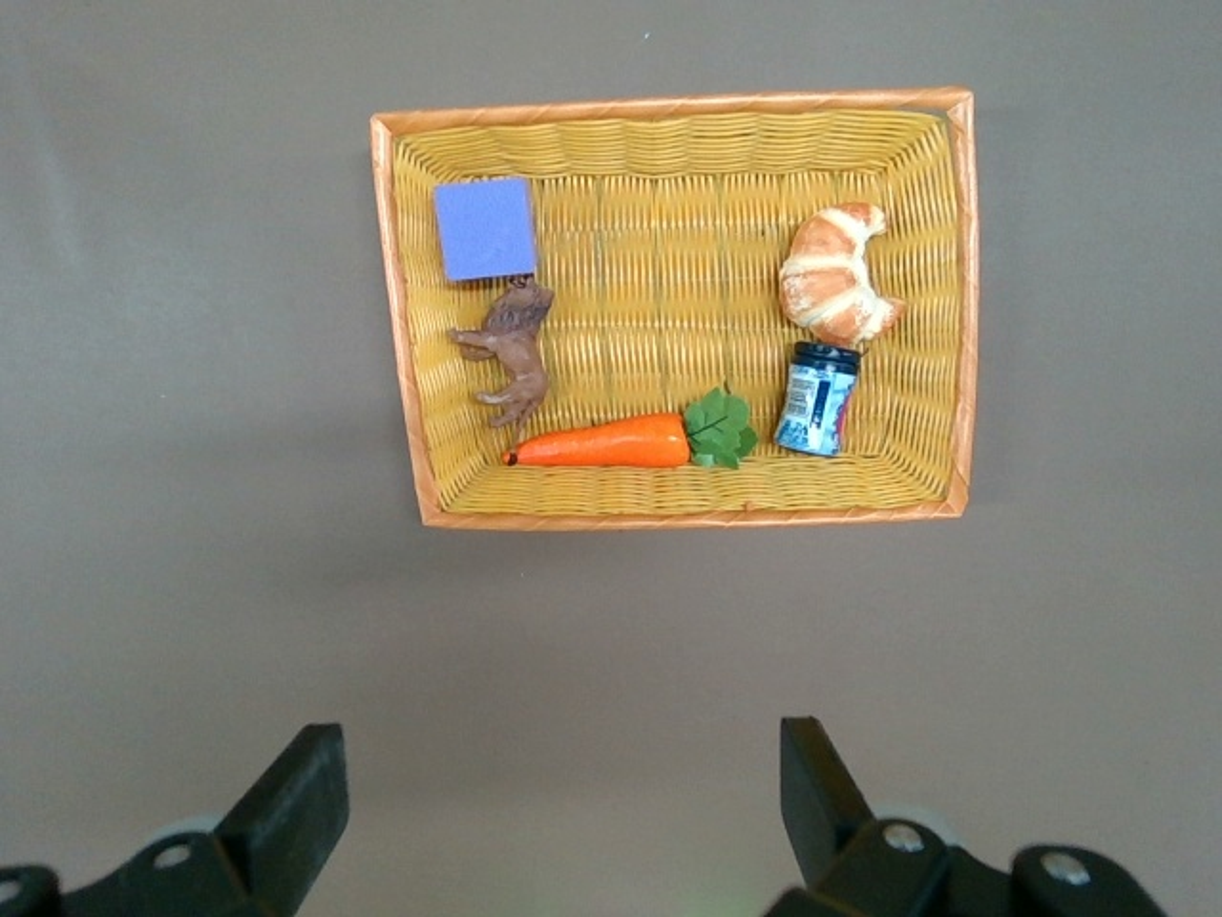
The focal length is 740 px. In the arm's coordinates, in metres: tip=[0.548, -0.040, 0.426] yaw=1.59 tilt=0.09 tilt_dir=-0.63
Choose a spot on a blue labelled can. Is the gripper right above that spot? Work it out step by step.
Blue labelled can: pixel (821, 371)
Where the gripper would land: (625, 440)
Gap right in the image ≈ 0.139 m
Gap up in the image ≈ 0.051 m
Image right, in the arm's axes = (cos(yaw), sin(yaw)) = (cos(1.59), sin(1.59)) = (-0.019, 1.000)
Image up, in the arm's axes = (-sin(yaw), cos(yaw)) = (-1.000, -0.019)
Move = gap right × image right + gap up × image up = 0.139 × (-0.019, 1.000) + 0.051 × (-1.000, -0.019) = (-0.054, 0.138) m
Target = tip + move = (0.548, -0.040) + (-0.054, 0.138) = (0.494, 0.098) m
Distance to move = √((-0.054)² + 0.138²) = 0.148 m
Lined up (within 0.02 m)? 0.148 ≥ 0.02, so no
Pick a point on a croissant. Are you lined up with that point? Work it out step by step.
Croissant: pixel (829, 297)
Where the gripper would land: (625, 440)
Gap right in the image ≈ 0.141 m
Gap up in the image ≈ 0.103 m
Image right, in the arm's axes = (cos(yaw), sin(yaw)) = (cos(1.59), sin(1.59)) = (-0.019, 1.000)
Image up, in the arm's axes = (-sin(yaw), cos(yaw)) = (-1.000, -0.019)
Move = gap right × image right + gap up × image up = 0.141 × (-0.019, 1.000) + 0.103 × (-1.000, -0.019) = (-0.106, 0.139) m
Target = tip + move = (0.548, -0.040) + (-0.106, 0.139) = (0.442, 0.099) m
Distance to move = √((-0.106)² + 0.139²) = 0.175 m
Lined up (within 0.02 m)? 0.175 ≥ 0.02, so no
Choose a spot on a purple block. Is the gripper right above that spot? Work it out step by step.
Purple block: pixel (485, 224)
Where the gripper would land: (625, 440)
Gap right in the image ≈ -0.090 m
Gap up in the image ≈ 0.151 m
Image right, in the arm's axes = (cos(yaw), sin(yaw)) = (cos(1.59), sin(1.59)) = (-0.019, 1.000)
Image up, in the arm's axes = (-sin(yaw), cos(yaw)) = (-1.000, -0.019)
Move = gap right × image right + gap up × image up = -0.090 × (-0.019, 1.000) + 0.151 × (-1.000, -0.019) = (-0.149, -0.093) m
Target = tip + move = (0.548, -0.040) + (-0.149, -0.093) = (0.399, -0.133) m
Distance to move = √((-0.149)² + (-0.093)²) = 0.176 m
Lined up (within 0.02 m)? 0.176 ≥ 0.02, so no
